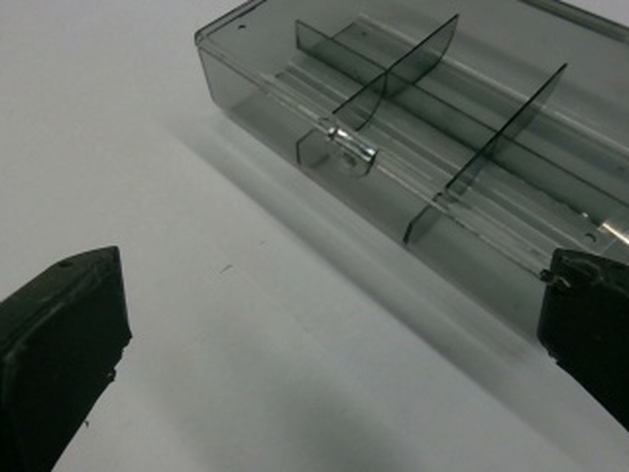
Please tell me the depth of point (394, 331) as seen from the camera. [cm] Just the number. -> 16.7
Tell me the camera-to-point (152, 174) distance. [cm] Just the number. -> 20.7
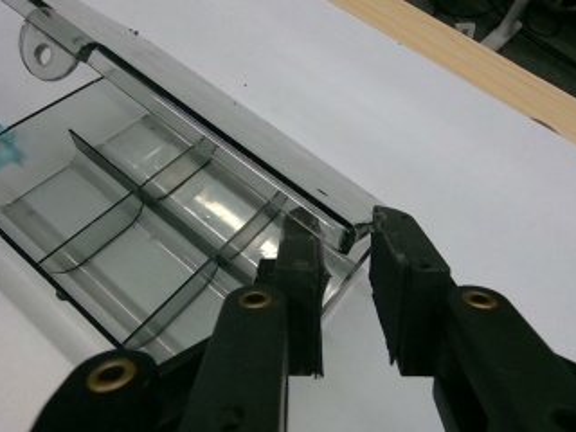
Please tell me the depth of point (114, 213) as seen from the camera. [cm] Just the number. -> 21.4
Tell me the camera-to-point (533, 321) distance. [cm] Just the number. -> 22.6
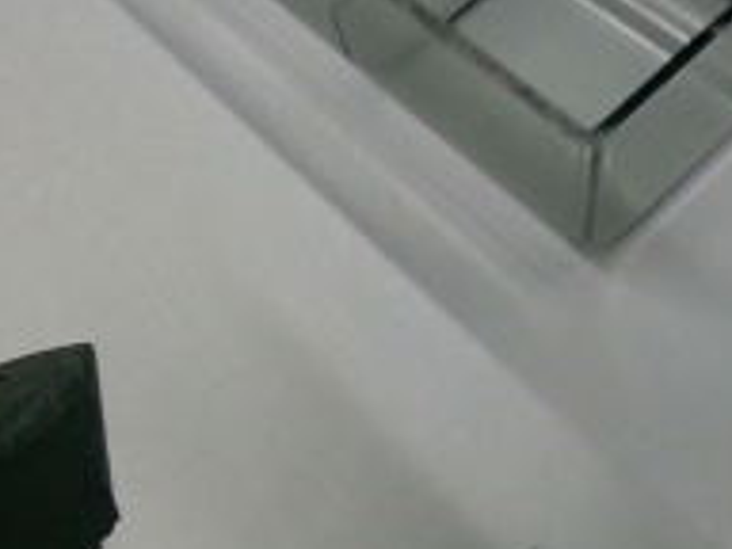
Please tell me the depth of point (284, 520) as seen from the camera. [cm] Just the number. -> 14.1
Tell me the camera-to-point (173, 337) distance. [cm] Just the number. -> 16.1
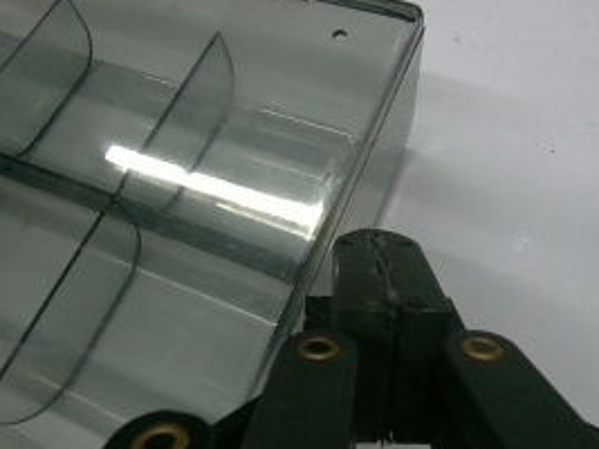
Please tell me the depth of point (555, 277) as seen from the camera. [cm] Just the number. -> 13.1
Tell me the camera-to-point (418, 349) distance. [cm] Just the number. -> 7.2
